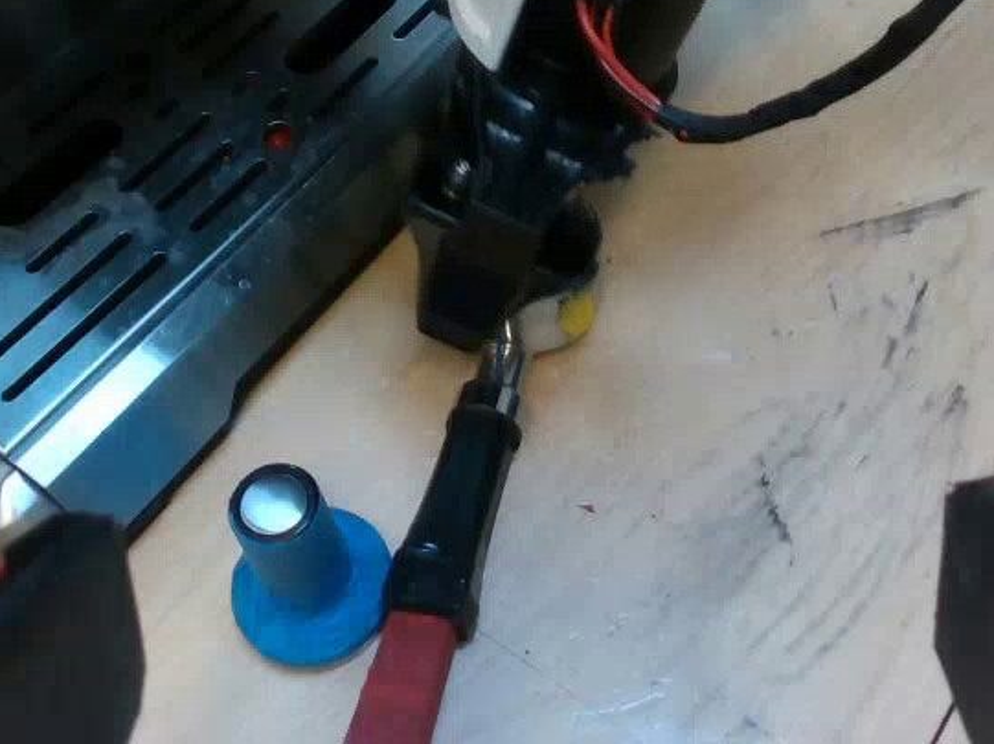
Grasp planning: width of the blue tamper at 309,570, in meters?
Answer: 0.047 meters.
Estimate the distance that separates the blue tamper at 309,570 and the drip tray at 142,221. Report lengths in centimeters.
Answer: 13.7 centimeters.
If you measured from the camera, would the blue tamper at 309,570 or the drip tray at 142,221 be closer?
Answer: The blue tamper.
